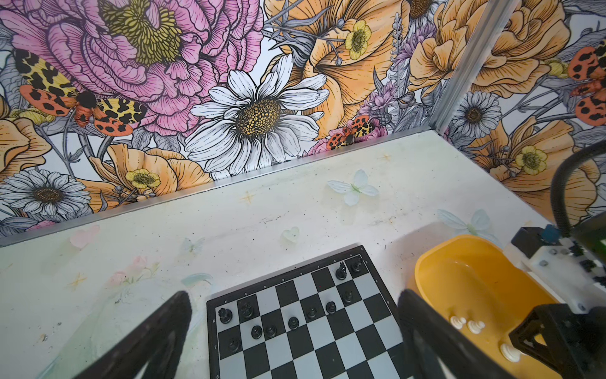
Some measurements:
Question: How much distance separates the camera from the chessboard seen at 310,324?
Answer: Roughly 31.8 centimeters from the viewpoint.

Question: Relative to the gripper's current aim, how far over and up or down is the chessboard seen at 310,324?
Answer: Go 2.5 centimeters to the right and 23.2 centimeters down.

